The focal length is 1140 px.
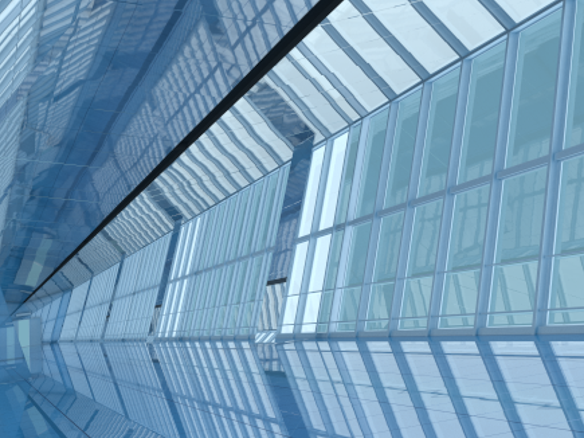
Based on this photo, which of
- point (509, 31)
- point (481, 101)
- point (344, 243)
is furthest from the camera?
point (481, 101)

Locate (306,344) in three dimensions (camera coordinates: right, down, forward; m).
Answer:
(0.32, 2.22, 22.76)

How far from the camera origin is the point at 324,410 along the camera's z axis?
911 cm

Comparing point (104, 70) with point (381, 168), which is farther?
point (381, 168)

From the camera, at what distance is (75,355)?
136 ft

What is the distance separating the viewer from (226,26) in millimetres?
12395

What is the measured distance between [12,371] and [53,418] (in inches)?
481

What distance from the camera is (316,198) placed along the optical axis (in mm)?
25834

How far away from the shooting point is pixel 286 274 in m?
25.7

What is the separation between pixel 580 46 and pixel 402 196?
8554 mm

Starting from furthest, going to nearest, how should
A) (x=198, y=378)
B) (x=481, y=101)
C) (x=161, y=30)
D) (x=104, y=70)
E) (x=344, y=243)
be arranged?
1. (x=481, y=101)
2. (x=344, y=243)
3. (x=198, y=378)
4. (x=104, y=70)
5. (x=161, y=30)

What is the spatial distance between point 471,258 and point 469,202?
1.92m

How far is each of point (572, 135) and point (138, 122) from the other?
77.4ft

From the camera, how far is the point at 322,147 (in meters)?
26.0

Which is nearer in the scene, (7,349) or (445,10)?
(445,10)

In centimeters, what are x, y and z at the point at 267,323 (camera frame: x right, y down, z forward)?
(-48, 212, 2638)

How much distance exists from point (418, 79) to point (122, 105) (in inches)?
251

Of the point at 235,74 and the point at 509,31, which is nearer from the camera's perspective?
the point at 235,74

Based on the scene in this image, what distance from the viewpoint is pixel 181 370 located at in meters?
19.2

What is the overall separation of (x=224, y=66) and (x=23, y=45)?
242 cm

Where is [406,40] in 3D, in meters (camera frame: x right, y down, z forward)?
(1.54, -2.37, 15.51)

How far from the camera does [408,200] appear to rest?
21578 millimetres

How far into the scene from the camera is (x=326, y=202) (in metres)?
25.9
